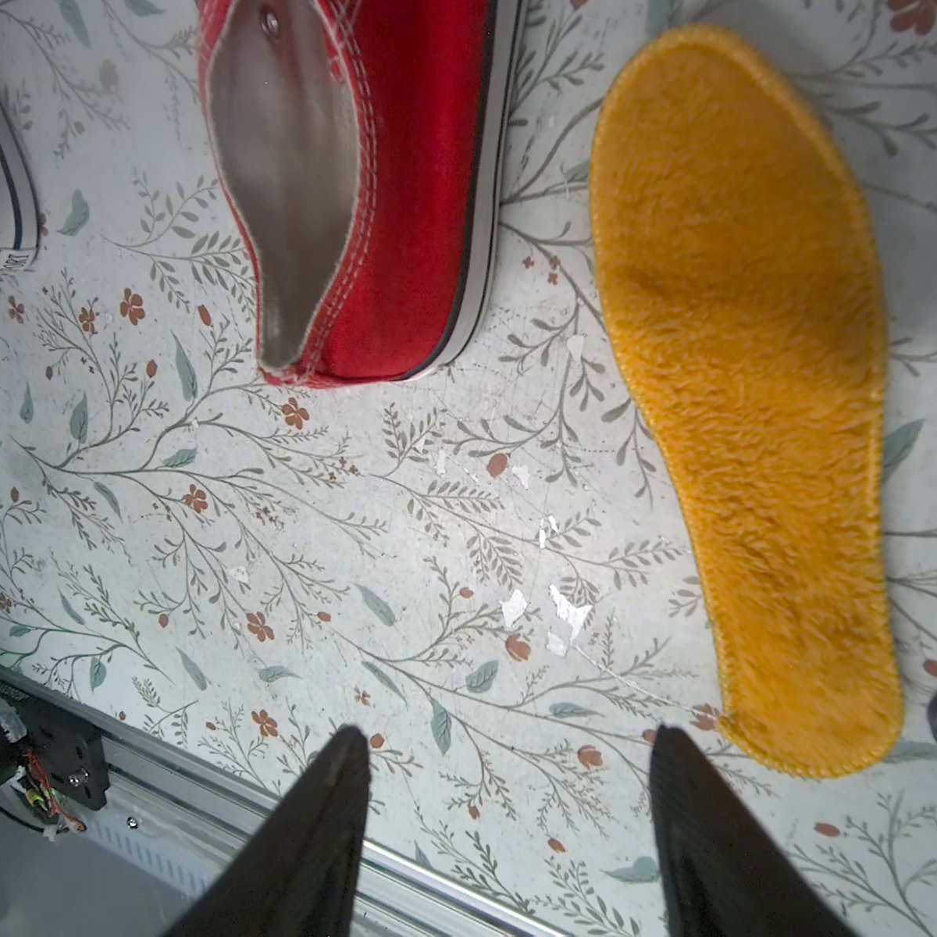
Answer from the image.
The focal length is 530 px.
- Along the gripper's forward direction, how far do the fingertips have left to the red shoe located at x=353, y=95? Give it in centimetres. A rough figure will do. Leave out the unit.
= 10
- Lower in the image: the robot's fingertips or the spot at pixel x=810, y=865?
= The spot at pixel x=810, y=865
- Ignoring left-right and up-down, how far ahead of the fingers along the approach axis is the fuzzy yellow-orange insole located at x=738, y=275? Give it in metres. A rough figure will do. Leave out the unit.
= 0.11
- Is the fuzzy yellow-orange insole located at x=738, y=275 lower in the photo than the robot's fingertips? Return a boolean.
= False
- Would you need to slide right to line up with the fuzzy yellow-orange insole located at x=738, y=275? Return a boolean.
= True
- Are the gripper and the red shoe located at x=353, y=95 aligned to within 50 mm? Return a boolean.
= False
